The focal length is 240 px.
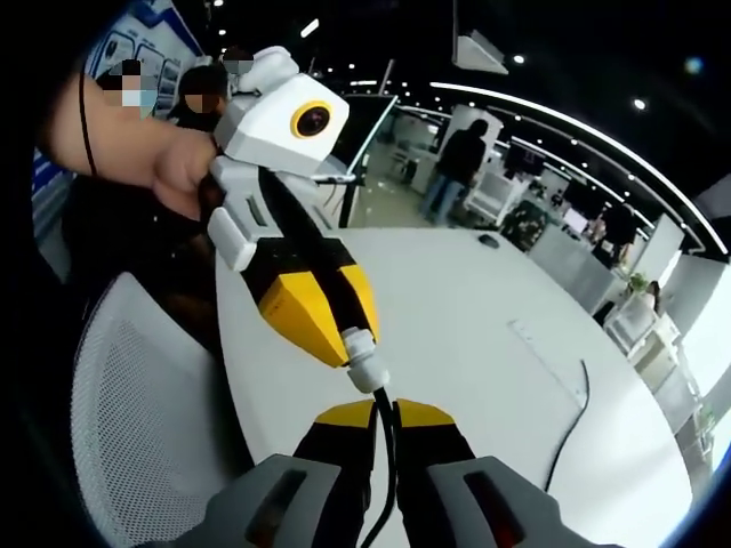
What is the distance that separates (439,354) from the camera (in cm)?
39.6

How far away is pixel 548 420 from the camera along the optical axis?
316 millimetres

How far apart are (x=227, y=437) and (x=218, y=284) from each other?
267 mm

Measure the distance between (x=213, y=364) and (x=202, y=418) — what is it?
3.72 inches

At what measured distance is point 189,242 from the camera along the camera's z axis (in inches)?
24.80

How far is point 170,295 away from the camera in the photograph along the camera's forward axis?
1.657 feet

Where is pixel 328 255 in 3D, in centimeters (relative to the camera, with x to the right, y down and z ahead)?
(-2.7, -1.6, 13.0)

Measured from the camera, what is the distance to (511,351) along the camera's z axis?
450mm

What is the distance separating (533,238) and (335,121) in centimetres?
284.6

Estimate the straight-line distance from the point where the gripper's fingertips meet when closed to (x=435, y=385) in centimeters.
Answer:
25.4

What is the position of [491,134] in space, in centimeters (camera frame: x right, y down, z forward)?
(239.1, -312.5, 391.7)

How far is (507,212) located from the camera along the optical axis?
8.301ft

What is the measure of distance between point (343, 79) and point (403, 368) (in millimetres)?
5551

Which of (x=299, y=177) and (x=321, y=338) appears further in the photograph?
(x=299, y=177)

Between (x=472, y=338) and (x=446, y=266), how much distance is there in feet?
0.847

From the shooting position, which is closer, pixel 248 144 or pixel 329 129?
pixel 248 144

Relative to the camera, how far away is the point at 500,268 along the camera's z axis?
771 millimetres

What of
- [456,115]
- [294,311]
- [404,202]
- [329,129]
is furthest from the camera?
[456,115]

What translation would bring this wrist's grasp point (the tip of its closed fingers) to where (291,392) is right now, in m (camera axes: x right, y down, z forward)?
(-0.114, 0.078, 0.151)

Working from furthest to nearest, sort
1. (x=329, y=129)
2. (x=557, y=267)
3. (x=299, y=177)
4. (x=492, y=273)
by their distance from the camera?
(x=557, y=267) > (x=492, y=273) > (x=299, y=177) > (x=329, y=129)

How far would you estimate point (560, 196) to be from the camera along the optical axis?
2858 mm

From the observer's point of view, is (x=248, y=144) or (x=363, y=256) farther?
(x=363, y=256)

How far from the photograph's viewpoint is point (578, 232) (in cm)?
253.9

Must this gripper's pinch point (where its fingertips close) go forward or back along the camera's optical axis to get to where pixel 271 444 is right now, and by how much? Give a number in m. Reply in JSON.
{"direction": "forward", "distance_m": 0.088}

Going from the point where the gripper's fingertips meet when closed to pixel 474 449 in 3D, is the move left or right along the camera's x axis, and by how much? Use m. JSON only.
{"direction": "right", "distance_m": 0.135}

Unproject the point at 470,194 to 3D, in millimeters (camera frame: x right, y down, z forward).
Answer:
(1120, -1076, 2623)

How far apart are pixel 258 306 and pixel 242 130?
0.093 meters
